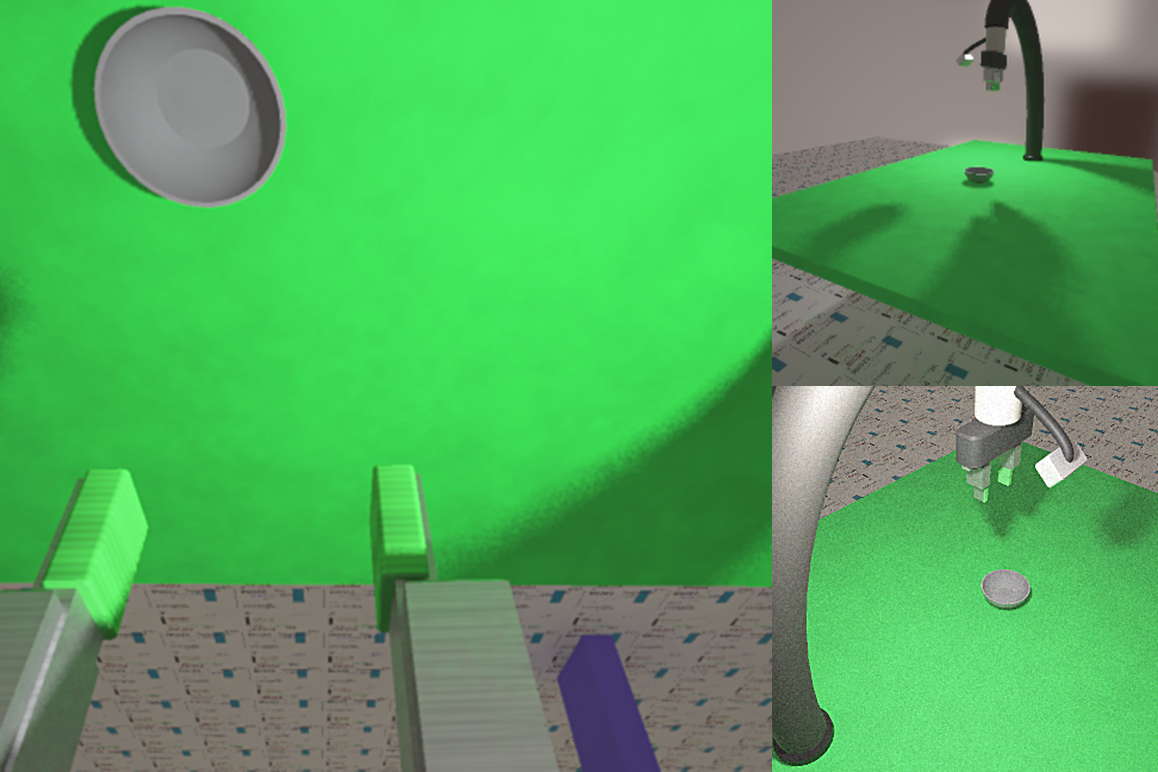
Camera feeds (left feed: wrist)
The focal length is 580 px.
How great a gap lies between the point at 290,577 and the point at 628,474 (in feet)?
1.268

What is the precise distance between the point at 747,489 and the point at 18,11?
0.716m

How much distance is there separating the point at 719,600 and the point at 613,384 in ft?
7.727

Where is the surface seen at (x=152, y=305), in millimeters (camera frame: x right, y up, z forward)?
(-177, 61, 432)

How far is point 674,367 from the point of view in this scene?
50.4cm

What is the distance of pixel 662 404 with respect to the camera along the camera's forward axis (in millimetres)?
531

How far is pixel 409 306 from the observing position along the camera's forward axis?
1.469 feet

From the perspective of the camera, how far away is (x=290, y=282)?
1.403ft

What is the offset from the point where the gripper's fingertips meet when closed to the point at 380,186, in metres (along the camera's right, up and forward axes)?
(0.025, 0.157, 0.257)

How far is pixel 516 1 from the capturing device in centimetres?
32.5

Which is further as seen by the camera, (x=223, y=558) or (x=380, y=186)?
(x=223, y=558)

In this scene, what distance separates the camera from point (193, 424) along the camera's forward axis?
513 millimetres

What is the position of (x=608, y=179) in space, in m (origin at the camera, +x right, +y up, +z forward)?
(0.146, 0.136, 0.394)

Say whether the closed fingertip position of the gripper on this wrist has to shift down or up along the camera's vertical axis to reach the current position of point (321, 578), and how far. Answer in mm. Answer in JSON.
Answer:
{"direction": "down", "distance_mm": 201}

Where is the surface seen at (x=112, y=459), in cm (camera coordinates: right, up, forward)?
(-25.8, -6.9, 53.7)

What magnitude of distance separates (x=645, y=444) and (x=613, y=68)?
341 millimetres

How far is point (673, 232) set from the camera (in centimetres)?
42.2

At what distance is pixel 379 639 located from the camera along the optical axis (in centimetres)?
247.7

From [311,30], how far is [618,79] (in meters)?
0.183

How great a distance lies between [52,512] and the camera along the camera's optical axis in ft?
1.908

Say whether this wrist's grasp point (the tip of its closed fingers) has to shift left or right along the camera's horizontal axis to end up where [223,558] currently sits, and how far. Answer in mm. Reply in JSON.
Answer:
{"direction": "left", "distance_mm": 154}

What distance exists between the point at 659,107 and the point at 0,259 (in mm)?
449

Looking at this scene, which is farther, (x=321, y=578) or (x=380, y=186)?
(x=321, y=578)
